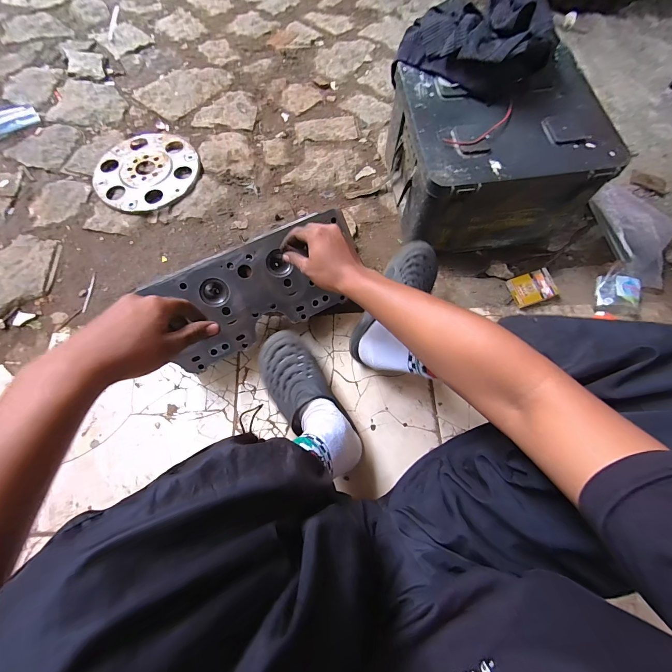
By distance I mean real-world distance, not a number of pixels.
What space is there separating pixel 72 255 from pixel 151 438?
492 millimetres

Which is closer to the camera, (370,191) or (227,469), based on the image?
(227,469)

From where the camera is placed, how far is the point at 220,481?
0.261 meters

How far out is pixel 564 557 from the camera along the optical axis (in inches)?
12.83

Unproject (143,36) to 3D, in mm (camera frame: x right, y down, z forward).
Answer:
(-632, -984, 1012)

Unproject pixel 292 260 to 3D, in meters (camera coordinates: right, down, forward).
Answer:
(-0.069, -0.120, 0.486)

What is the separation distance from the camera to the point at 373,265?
747 millimetres

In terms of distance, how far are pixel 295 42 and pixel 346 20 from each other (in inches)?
8.42

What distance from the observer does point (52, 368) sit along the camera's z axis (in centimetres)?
23.4

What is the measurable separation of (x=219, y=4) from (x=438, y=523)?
1.682 metres

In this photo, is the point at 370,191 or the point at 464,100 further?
the point at 370,191

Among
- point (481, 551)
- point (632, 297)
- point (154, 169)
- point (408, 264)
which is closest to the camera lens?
point (481, 551)

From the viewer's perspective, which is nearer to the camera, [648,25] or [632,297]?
[632,297]

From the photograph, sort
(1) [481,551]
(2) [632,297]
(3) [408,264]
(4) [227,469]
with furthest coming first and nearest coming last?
(2) [632,297] → (3) [408,264] → (1) [481,551] → (4) [227,469]

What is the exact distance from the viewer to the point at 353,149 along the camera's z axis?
863mm

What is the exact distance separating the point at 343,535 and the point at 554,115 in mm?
779

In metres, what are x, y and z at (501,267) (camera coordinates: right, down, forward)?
(0.387, -0.159, 0.720)

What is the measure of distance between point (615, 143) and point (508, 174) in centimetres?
20.9

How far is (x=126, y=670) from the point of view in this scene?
0.138 meters

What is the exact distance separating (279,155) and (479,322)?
78.7cm

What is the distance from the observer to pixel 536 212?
65.3 centimetres

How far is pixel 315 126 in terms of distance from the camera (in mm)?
883

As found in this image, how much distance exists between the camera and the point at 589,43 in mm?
1034
